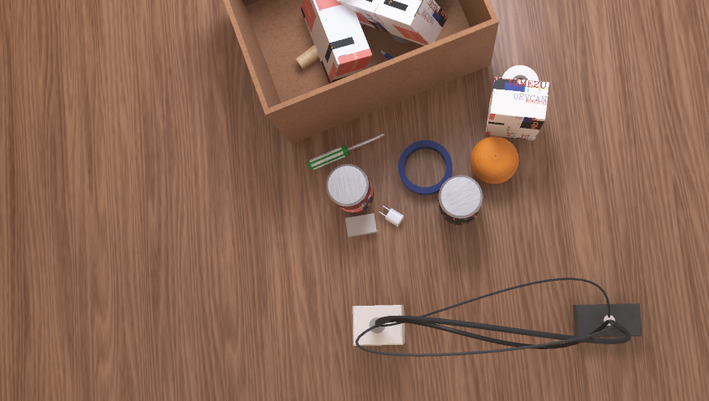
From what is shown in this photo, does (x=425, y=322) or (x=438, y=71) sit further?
(x=438, y=71)

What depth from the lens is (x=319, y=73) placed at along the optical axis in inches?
58.08

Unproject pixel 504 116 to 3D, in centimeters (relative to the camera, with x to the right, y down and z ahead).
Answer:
(24.7, -13.8, 127.8)

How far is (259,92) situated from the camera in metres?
1.255

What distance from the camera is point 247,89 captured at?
1.490 m

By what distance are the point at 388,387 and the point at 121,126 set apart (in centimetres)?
71.2

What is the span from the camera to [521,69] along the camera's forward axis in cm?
141.6

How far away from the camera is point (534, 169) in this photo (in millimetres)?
1406

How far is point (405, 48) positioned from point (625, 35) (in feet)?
1.326

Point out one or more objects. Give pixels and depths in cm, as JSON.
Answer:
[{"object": "block", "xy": [361, 225], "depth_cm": 141.0}, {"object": "can", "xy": [349, 189], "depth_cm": 132.8}, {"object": "plug", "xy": [393, 216], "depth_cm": 140.5}]

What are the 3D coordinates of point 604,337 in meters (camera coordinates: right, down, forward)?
(0.436, 0.238, 1.351)

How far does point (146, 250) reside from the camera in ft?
4.817

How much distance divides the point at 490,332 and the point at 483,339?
24.5cm

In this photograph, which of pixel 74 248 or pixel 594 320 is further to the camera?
pixel 74 248

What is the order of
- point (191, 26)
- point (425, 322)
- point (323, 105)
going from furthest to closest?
point (191, 26)
point (323, 105)
point (425, 322)

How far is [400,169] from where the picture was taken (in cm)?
141.0

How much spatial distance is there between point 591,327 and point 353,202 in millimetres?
458

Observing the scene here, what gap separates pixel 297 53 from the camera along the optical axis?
1486mm
